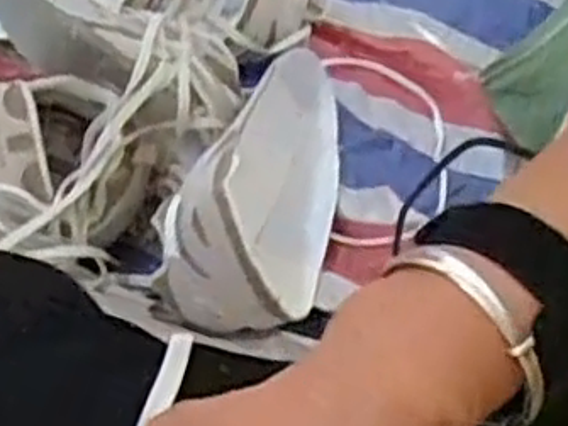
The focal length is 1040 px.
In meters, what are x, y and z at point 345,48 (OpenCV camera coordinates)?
(0.056, -0.150, 0.950)

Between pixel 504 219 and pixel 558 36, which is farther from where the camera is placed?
pixel 558 36

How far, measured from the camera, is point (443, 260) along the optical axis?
323 mm

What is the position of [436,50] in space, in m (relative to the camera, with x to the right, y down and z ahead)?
(0.139, -0.148, 0.950)

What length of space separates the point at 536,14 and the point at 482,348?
2.550 ft

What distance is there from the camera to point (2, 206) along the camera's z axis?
0.76m

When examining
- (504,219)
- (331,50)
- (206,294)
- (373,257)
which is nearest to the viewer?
(504,219)

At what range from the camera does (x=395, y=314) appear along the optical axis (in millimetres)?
311

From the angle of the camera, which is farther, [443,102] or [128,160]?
[443,102]

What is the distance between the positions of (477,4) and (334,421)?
0.81m

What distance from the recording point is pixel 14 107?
29.44 inches

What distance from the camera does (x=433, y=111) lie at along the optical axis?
3.051 ft

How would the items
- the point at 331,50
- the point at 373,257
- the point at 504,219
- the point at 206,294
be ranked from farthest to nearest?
the point at 331,50, the point at 373,257, the point at 206,294, the point at 504,219

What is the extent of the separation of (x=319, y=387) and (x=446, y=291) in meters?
0.05

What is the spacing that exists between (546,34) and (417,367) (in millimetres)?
659

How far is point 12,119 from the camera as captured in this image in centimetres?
73.3

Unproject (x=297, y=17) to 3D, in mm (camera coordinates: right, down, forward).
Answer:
(12, -166, 885)

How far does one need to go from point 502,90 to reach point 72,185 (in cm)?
38.1

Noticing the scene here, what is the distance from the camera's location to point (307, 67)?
0.88m

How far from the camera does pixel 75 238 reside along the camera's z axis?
763 mm

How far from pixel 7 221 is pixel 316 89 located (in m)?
0.28

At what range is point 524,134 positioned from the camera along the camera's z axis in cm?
90.8
